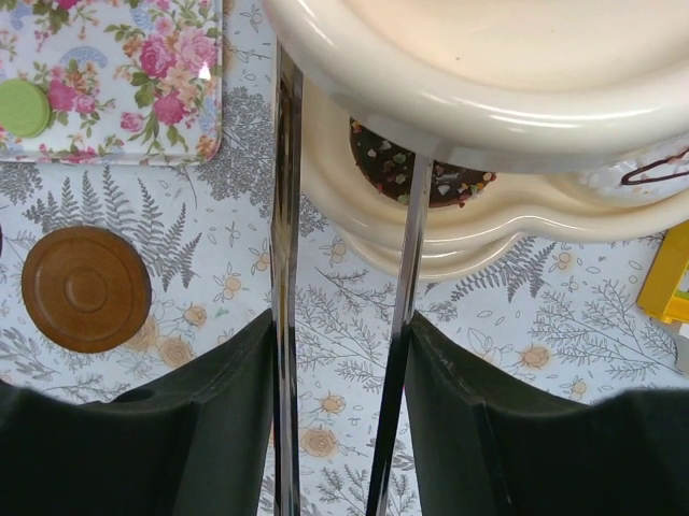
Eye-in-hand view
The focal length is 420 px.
**How far forward of the tool tip is the floral tray @ (127, 70), along the tool axis?
1) 16cm
2) 25cm**
2

**How far must the jaws travel forward to reach the level of the round brown saucer @ (84, 278)?
1) 2cm
2) 4cm
3) 7cm
4) 14cm**
4

**In this picture, how far from the camera is the green disc @ (25, 108)?
1) 312cm
2) 34cm
3) 71cm
4) 149cm**
2

**To get my fingers lined up with the green disc @ (25, 108), which way and how far do I move sideways?
1) left by 26cm
2) right by 26cm**
1

**Is the floral tray @ (127, 70) to your left, gripper-wise?
1) No
2) Yes**
2

**Can you confirm the round brown saucer @ (84, 278) lies to the right of the end effector?
1) Yes
2) No**
2

